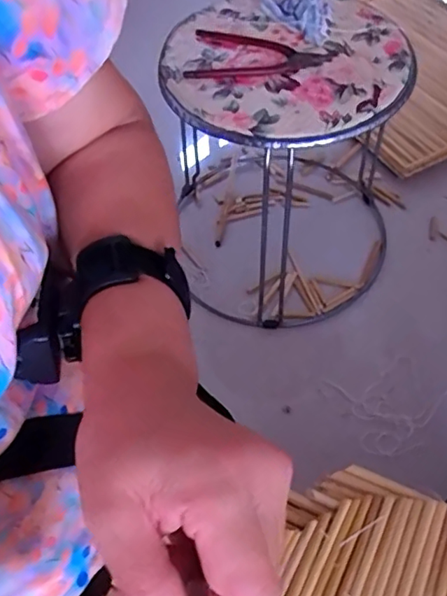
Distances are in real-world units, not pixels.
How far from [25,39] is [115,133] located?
0.291 feet

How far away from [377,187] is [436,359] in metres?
0.342

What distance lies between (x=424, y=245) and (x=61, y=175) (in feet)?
2.282

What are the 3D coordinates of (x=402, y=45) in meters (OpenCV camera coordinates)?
(0.206, -0.289, 0.646)

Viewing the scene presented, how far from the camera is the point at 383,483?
402mm

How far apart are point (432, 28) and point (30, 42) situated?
1.244m

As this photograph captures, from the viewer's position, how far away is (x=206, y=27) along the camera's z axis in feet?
2.248

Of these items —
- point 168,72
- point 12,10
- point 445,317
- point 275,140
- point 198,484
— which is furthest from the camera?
point 445,317

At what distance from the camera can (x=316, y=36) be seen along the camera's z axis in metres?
0.659

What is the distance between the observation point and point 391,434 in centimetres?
68.7

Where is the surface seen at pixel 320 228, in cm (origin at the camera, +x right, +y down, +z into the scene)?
(16.1, -11.5, 91.7)

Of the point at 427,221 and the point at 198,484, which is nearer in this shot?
the point at 198,484

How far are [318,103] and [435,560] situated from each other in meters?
0.455

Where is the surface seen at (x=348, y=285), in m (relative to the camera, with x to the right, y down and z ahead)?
(0.190, -0.018, 0.833)

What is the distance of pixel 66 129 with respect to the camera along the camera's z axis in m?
0.341

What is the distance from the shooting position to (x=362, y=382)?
2.387 ft

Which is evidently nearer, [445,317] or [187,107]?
[187,107]

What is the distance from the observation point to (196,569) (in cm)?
19.8

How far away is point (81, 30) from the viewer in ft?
0.956

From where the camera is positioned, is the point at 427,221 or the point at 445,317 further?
the point at 427,221

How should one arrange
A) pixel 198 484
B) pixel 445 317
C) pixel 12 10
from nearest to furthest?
pixel 198 484
pixel 12 10
pixel 445 317

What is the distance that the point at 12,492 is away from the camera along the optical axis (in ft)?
0.943

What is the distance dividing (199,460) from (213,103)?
493 millimetres
